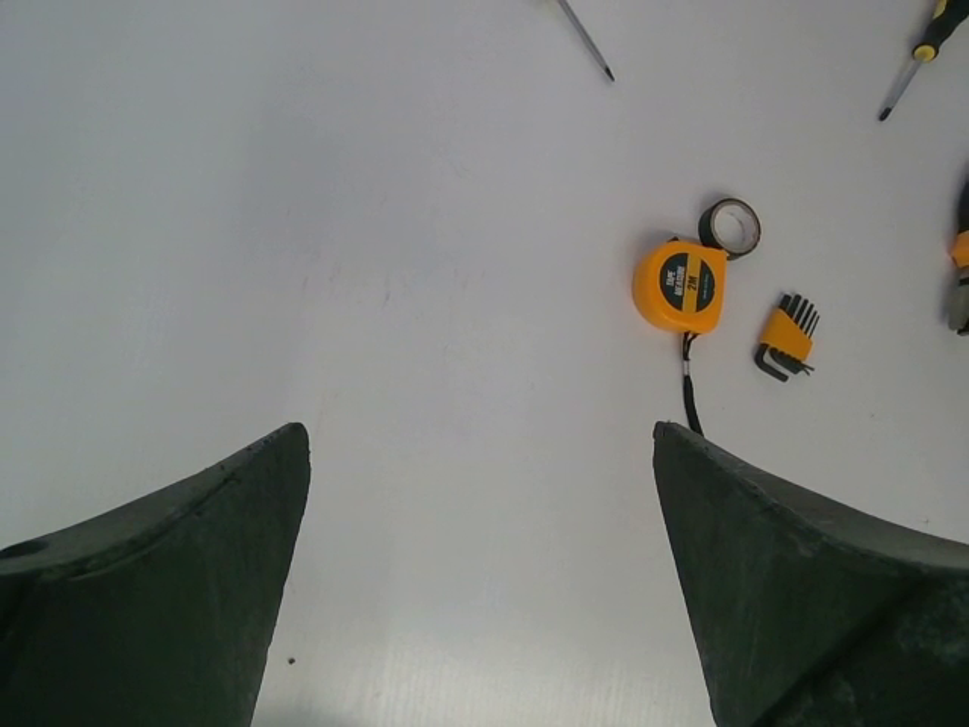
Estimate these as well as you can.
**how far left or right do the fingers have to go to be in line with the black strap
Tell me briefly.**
About 0.137 m right, I think.

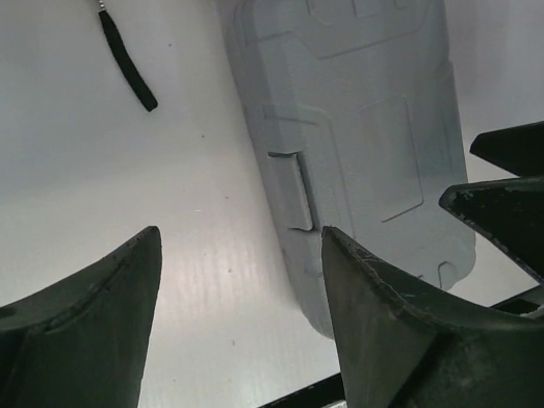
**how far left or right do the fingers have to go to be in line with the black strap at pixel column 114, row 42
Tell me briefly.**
About 0.063 m left, I think.

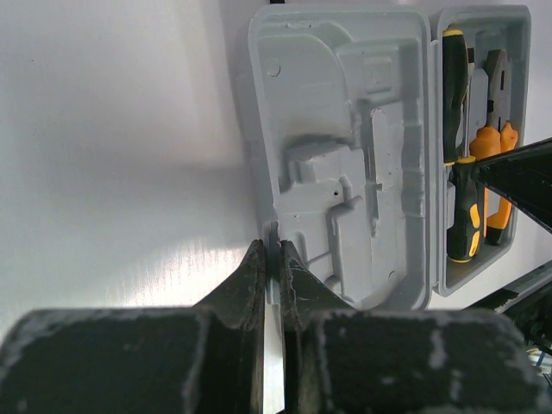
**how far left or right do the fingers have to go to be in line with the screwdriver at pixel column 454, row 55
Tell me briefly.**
About 0.110 m right, I think.

